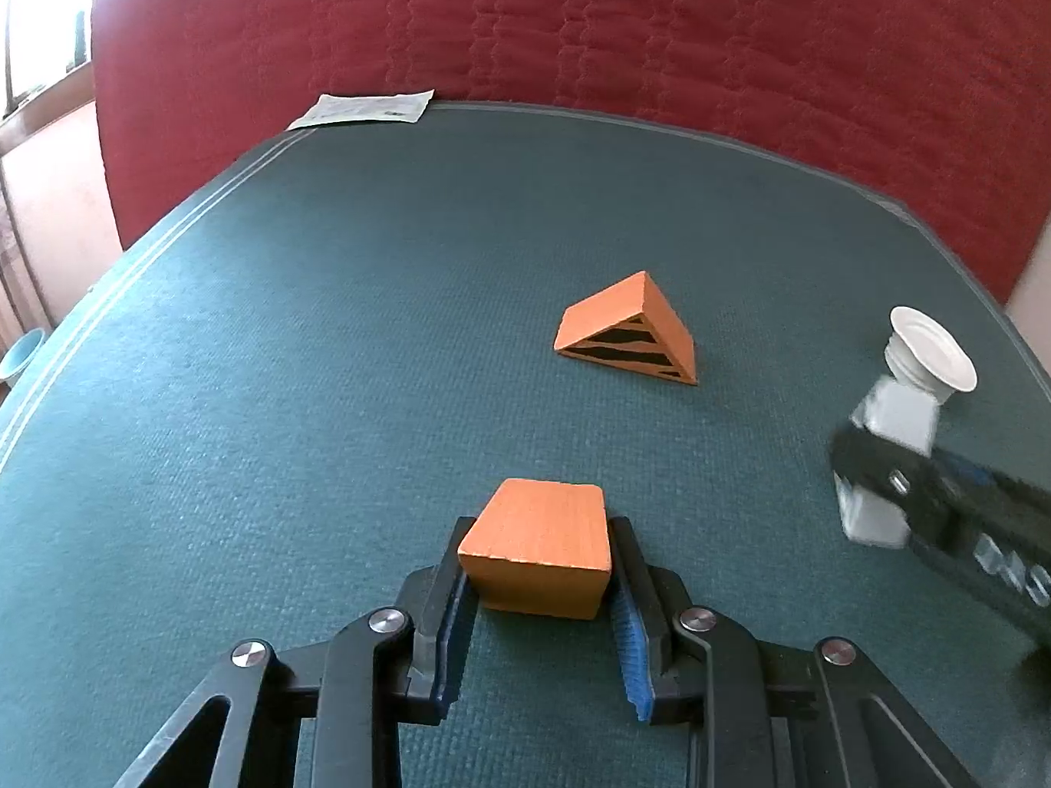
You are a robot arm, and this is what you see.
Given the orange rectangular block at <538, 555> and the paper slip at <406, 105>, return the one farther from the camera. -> the paper slip
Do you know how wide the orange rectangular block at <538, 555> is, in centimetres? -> approx. 3.1 centimetres
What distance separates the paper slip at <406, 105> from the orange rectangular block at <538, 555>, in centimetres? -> approx. 53.3 centimetres
